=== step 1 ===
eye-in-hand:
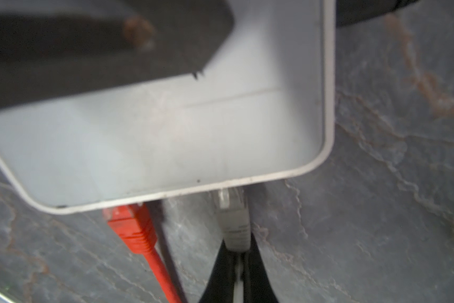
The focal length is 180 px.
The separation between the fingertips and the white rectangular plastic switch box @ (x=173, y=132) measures 7.0 cm.
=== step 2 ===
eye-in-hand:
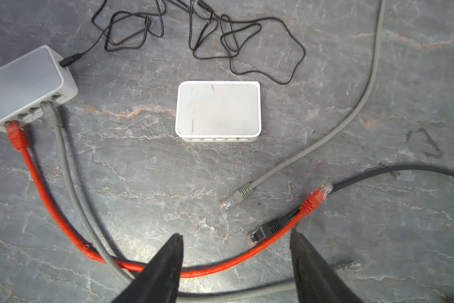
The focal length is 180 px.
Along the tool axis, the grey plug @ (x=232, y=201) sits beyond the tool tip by 9.5 cm.
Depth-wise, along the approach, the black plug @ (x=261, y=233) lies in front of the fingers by 7.7 cm.
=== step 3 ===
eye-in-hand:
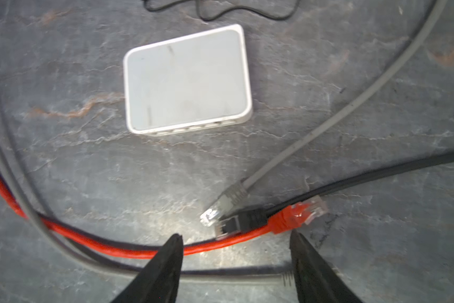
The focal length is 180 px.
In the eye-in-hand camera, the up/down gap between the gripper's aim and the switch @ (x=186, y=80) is 6.5 cm up.
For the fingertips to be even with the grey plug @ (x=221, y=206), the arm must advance 5.1 cm.
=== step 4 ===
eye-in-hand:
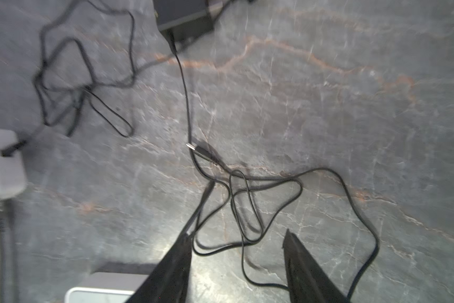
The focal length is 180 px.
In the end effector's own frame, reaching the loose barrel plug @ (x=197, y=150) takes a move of 3.6 cm left, 0.3 cm up and 8.9 cm forward.
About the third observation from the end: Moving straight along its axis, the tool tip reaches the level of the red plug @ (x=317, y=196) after 9.6 cm.
